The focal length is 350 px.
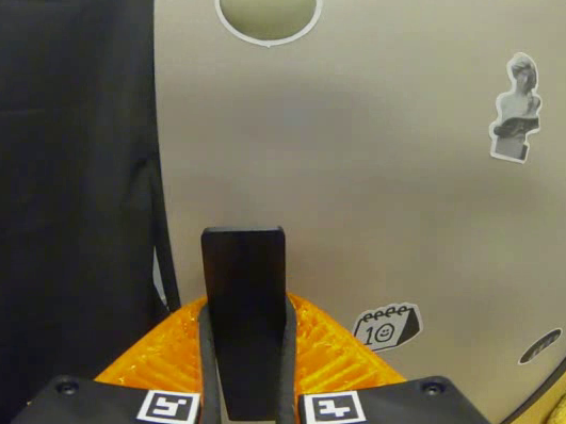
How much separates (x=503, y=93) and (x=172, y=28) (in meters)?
0.171

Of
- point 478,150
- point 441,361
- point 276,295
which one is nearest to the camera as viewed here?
point 276,295

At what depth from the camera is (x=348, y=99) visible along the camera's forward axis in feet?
0.451

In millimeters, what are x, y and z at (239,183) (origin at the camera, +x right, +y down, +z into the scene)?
(-19, -14, 144)

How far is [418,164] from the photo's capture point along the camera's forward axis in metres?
0.148

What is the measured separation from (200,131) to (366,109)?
0.240 ft

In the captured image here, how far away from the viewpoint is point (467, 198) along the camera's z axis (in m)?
0.155

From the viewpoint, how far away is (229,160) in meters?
0.142

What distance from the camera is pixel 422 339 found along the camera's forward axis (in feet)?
0.583

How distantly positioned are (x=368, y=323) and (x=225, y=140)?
0.418 ft

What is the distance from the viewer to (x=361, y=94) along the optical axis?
0.137 m

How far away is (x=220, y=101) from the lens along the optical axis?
0.135 m

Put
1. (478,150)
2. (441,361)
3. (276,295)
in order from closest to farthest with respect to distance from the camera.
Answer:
(276,295), (478,150), (441,361)

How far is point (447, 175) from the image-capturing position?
151mm

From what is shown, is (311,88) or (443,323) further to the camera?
(443,323)

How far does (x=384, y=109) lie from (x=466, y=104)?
0.152ft

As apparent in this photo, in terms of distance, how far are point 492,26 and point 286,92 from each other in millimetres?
127

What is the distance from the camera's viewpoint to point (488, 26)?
13.2cm

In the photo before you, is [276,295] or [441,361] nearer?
[276,295]

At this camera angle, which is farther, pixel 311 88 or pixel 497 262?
pixel 497 262

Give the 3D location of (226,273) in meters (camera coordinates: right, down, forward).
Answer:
(-0.020, 0.025, 0.119)

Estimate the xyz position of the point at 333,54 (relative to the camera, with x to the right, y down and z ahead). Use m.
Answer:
(0.023, -0.076, 0.131)

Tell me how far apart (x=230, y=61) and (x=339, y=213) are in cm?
9.0
